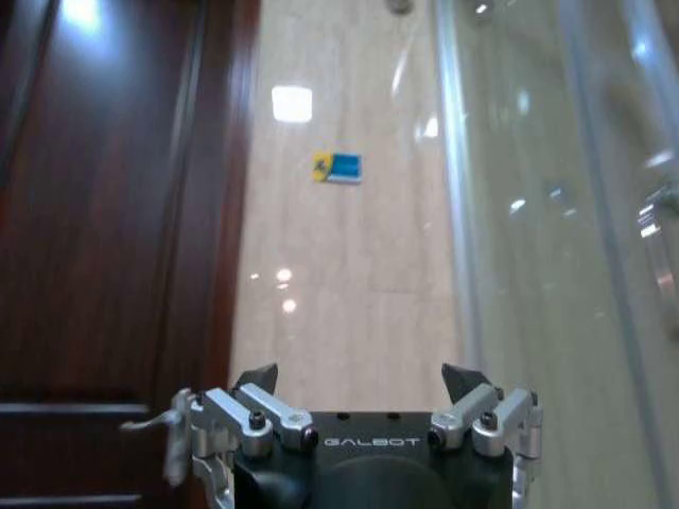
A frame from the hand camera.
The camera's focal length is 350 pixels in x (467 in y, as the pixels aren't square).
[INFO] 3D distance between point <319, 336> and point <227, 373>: 8.3 in
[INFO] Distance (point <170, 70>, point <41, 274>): 20.7 in
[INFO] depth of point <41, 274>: 32.8 in
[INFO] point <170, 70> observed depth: 39.6 in
